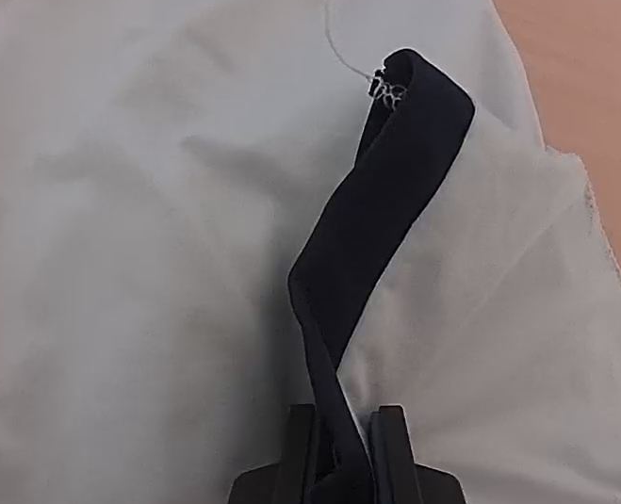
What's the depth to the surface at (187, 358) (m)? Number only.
0.12
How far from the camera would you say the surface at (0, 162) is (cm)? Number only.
13
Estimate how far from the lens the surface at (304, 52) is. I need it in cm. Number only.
17
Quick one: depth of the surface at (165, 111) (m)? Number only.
0.15
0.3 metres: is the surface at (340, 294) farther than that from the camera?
Nope
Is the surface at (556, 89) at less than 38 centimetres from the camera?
Yep
